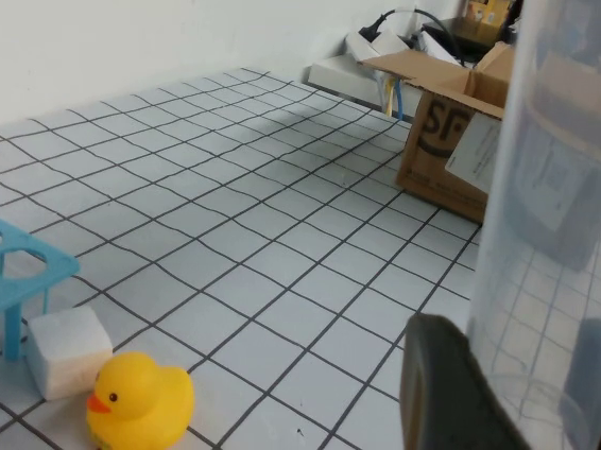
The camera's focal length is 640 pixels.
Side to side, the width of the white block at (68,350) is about 42mm.
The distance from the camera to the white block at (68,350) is 303mm.
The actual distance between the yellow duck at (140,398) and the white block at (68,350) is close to 48mm.
